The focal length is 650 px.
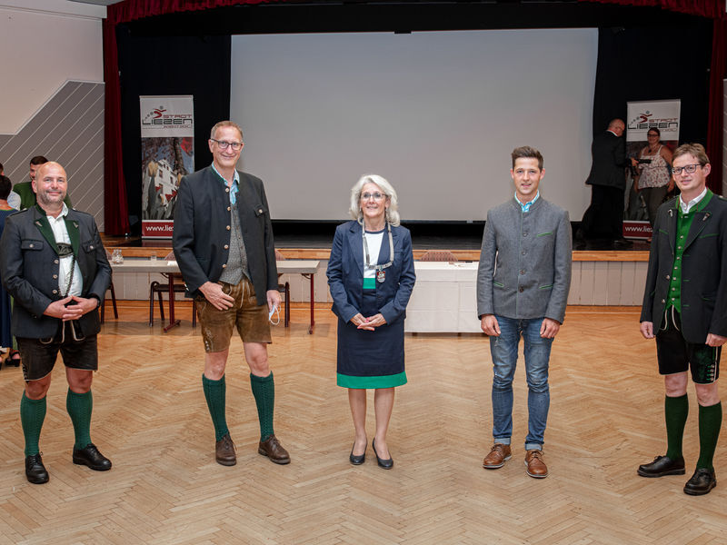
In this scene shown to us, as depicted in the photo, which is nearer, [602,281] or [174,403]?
[174,403]

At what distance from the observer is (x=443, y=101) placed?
897 cm

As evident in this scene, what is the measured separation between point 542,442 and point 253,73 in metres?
7.34

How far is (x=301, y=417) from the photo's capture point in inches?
155

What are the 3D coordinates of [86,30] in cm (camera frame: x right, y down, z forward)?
(-369, -323, 873)

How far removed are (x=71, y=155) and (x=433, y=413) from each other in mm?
6877

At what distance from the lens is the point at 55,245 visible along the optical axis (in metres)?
2.95

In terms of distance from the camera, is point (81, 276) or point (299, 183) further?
point (299, 183)

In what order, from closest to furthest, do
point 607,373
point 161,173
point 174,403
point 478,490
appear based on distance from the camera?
1. point 478,490
2. point 174,403
3. point 607,373
4. point 161,173

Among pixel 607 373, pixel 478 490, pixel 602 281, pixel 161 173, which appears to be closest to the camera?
pixel 478 490

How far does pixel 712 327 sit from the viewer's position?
282cm

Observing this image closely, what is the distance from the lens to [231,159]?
3.11 m

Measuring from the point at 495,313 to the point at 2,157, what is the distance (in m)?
7.41

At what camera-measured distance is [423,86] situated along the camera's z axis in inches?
352

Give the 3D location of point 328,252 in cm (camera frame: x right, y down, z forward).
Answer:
(-39, -22, 733)

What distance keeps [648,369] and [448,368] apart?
5.09ft

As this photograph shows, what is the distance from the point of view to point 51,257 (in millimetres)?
2951

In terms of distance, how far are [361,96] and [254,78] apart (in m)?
1.52

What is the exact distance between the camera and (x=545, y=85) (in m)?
8.92

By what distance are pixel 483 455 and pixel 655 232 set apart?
1413 mm

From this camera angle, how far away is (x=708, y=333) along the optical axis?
2.84 meters

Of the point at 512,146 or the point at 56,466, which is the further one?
the point at 512,146

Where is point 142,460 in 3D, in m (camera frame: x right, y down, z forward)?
(-1.12, 0.95, 3.31)
